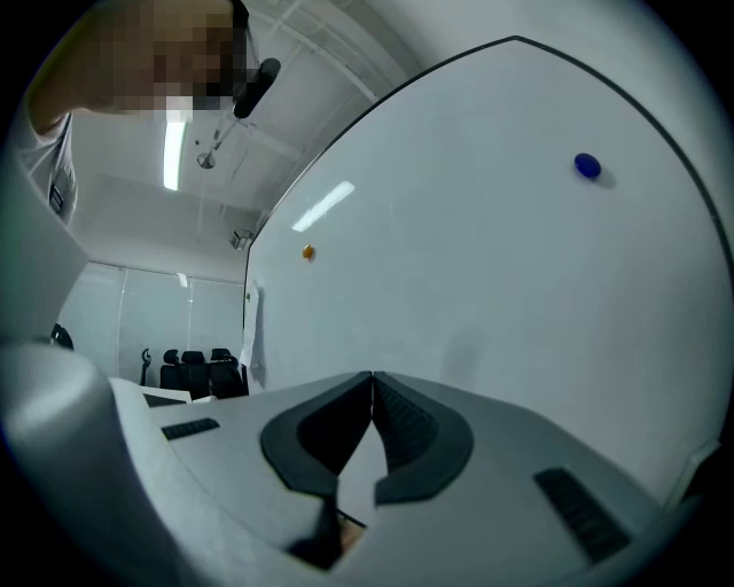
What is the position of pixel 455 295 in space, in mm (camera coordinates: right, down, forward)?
(84, 4, 158)

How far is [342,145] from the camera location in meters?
0.332

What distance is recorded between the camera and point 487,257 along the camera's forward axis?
142mm

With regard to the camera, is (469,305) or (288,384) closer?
(469,305)

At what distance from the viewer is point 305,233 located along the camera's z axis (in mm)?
363

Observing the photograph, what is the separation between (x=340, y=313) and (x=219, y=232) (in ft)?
12.337

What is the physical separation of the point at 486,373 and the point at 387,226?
201 mm

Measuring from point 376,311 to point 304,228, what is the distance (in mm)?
277

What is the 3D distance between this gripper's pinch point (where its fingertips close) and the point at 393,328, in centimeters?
9.8

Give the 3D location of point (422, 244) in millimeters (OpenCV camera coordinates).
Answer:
(60, -52, 186)

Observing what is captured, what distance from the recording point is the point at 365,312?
8.94 inches

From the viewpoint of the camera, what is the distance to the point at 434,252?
17.7 centimetres

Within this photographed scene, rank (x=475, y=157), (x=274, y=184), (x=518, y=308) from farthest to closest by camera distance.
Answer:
(x=274, y=184)
(x=475, y=157)
(x=518, y=308)

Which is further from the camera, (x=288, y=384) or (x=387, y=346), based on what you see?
(x=288, y=384)

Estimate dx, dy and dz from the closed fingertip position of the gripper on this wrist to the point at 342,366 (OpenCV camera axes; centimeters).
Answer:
(-3.3, 5.8, 13.6)

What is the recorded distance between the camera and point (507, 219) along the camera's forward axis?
13.1 cm

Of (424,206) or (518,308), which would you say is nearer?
(518,308)

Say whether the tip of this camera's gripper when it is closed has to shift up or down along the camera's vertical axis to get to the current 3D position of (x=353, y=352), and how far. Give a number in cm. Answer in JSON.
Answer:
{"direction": "down", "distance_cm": 3.2}

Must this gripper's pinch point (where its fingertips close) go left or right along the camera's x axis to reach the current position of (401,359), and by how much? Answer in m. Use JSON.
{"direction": "right", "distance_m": 0.044}

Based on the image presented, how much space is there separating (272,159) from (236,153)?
1.688ft

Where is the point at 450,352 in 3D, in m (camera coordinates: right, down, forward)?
(0.078, 0.060, 0.154)

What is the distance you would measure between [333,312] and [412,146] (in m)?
0.281

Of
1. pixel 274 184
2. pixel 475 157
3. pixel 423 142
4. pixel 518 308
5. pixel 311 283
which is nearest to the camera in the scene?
pixel 518 308

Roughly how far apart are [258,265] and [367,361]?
57.6 cm

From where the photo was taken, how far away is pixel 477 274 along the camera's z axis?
5.79 inches

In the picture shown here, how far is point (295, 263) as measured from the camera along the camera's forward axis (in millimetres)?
375

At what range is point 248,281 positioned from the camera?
2.171ft
